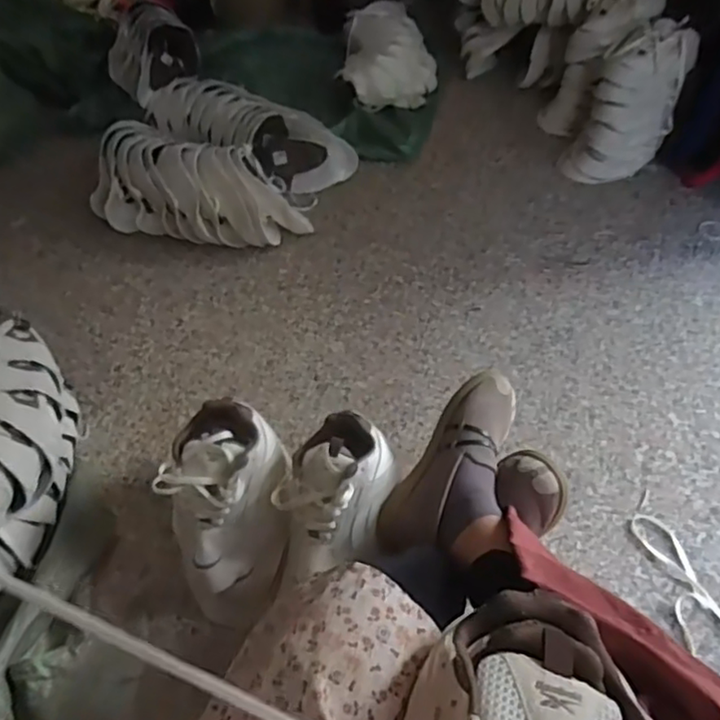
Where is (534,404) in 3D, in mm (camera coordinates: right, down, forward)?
(275, 70, 970)

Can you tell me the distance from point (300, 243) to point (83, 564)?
2.269 feet

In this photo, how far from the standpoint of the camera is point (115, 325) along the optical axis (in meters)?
1.110

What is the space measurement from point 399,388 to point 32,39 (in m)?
1.202

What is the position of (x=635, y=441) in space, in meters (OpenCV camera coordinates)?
(0.413, 0.121, 0.922)

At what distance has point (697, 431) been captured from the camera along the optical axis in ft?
3.059

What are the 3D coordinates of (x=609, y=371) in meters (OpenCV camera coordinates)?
(0.407, 0.019, 1.005)

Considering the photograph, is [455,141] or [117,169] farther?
[455,141]

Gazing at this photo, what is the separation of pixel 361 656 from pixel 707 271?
107.2 cm

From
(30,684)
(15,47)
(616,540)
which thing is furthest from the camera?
(15,47)

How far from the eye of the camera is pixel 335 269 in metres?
1.179

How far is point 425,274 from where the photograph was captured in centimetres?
115.9

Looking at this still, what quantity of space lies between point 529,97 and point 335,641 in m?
1.499

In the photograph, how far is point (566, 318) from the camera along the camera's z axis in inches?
42.61

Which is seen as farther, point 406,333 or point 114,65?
point 114,65

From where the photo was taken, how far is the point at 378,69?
1438 mm

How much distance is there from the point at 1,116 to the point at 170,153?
1.556 feet

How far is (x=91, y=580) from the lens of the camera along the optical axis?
2.677 feet

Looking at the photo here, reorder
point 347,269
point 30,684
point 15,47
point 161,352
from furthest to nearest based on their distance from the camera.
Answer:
point 15,47, point 347,269, point 161,352, point 30,684

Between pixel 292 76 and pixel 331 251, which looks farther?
pixel 292 76

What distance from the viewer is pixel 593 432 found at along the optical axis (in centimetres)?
93.3

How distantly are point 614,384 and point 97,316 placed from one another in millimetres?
905

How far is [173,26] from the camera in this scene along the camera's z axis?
1603mm
